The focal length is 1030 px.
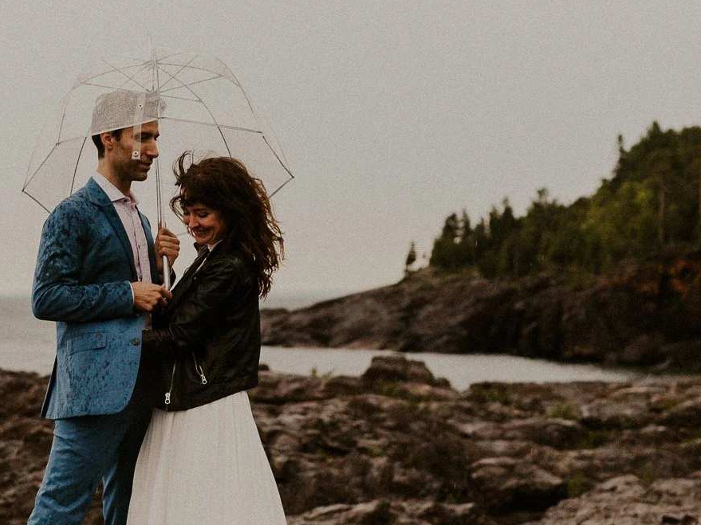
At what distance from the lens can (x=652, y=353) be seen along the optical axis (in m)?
75.0

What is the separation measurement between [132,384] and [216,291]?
2.00 ft

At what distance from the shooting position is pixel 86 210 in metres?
4.96

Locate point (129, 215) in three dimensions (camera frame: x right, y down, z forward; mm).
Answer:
(-1117, -238, 5131)

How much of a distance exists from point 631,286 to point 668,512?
67.8 m

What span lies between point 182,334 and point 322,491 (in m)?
9.00

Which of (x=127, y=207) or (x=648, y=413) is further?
(x=648, y=413)

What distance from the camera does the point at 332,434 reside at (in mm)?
15632

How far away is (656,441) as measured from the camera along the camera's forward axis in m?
18.7

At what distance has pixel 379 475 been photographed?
14215 mm

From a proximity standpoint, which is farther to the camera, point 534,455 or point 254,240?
point 534,455

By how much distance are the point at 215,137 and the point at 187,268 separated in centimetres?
68

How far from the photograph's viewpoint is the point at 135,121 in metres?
4.91

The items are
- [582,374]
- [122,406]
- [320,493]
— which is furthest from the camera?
[582,374]

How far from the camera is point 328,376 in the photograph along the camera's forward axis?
23313mm

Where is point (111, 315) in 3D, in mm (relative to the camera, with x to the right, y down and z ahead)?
(-1149, 253, 4858)

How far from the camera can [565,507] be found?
43.7 ft

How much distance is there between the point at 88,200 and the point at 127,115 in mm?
463

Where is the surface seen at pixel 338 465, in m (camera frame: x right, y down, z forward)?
(-0.19, 2.77, 14.15)

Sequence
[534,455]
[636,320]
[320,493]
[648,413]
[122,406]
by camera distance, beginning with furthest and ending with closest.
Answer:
[636,320] → [648,413] → [534,455] → [320,493] → [122,406]

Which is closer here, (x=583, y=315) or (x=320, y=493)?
(x=320, y=493)

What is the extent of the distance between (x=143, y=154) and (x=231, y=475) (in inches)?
63.7

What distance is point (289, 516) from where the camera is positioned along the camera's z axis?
1189 cm
